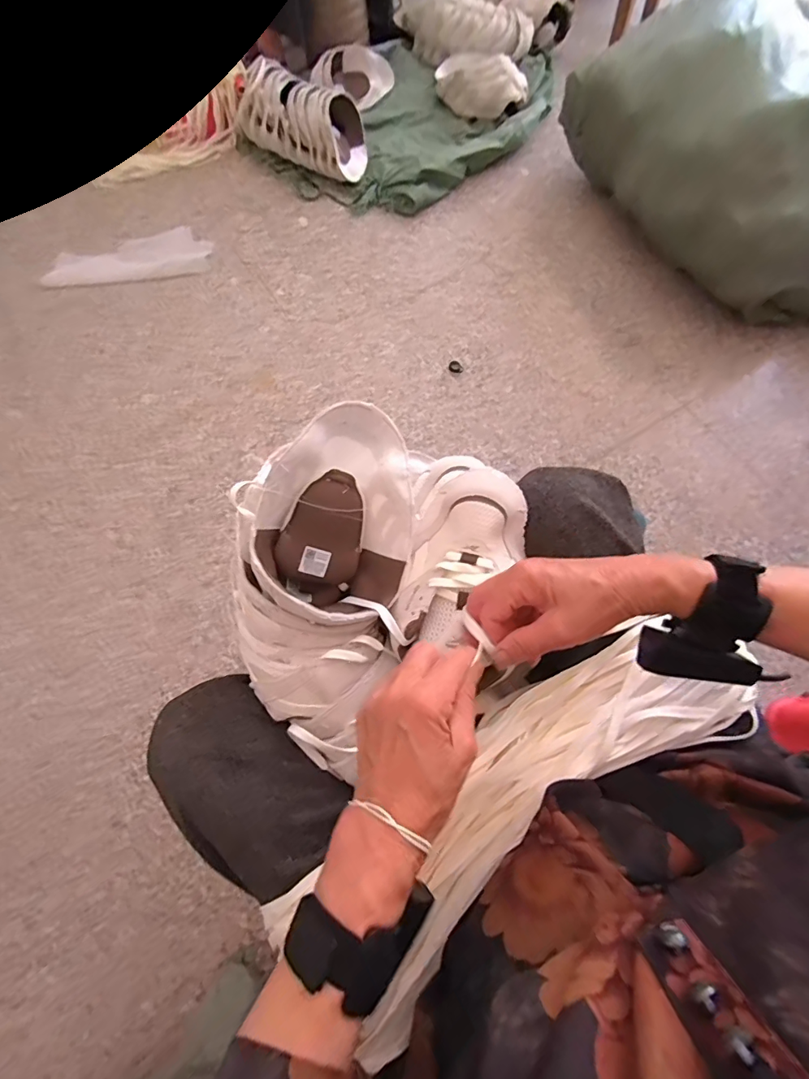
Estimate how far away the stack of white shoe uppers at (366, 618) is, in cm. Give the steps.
Endpoints: (504, 473), (298, 747)
Actual size ≈ 31.4 cm
Size in pixels = √((504 − 298)² + (747 − 473)²) = 343 px
Focal length ≈ 460 px
Distance = focal length × actual size ÷ size in pixels = 460 × 31.4 ÷ 343 = 42.1 cm
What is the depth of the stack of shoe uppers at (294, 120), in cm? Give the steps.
Endpoints: (240, 99), (367, 155)
Actual size ≈ 36.7 cm
Size in pixels = √((367 − 240)² + (155 − 99)²) = 139 px
Distance = focal length × actual size ÷ size in pixels = 460 × 36.7 ÷ 139 = 121.5 cm
